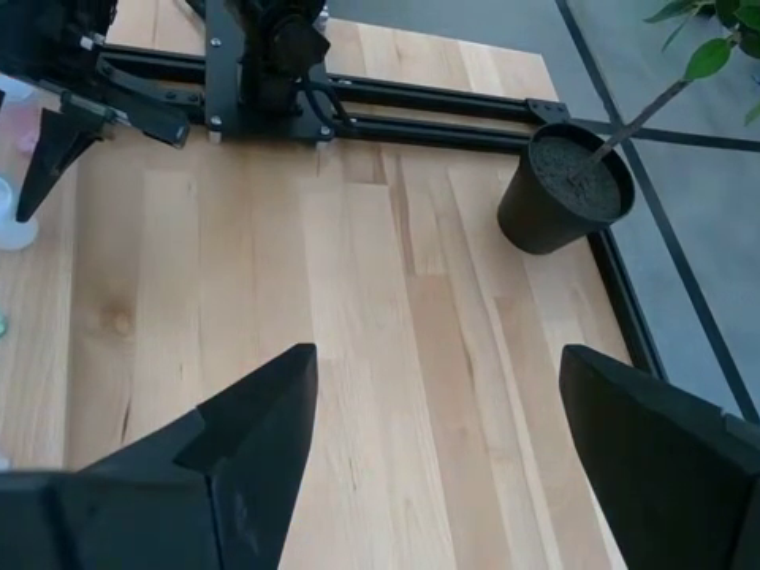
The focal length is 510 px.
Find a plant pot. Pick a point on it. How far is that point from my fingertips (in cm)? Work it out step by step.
Where the fingertips would meet: at (442, 370), depth: about 10.9 cm
Plant pot: at (543, 216), depth: about 50.6 cm
Ahead = object depth - fingertip depth = 50.6 - 10.9 = 39.7 cm
Right of the fingertips: about 14.0 cm
Down from the fingertips: about -8.6 cm
Distance = sqrt(ahead^2 + right^2 + down^2) = sqrt(39.7^2 + 14.0^2 + (-8.6)^2) = 43.0 cm
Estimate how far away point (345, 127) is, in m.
0.55
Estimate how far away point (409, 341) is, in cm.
47.5
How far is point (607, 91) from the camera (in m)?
2.39
